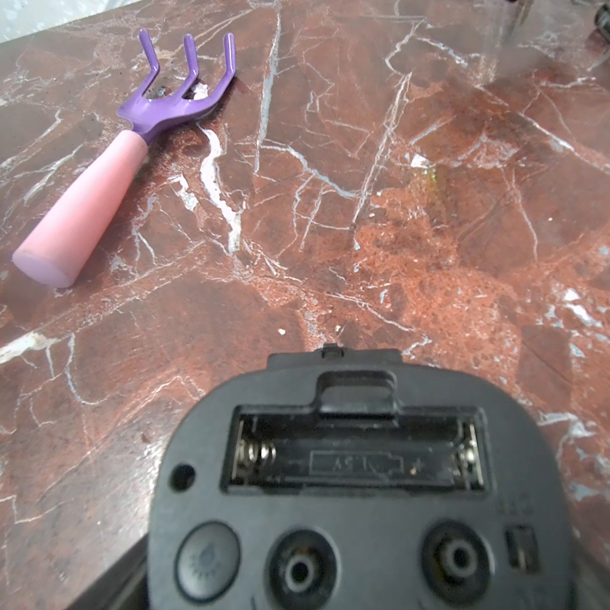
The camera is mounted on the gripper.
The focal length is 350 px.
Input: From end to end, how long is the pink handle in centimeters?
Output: 10.3 centimeters
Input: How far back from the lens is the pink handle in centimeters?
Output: 17.3 centimeters
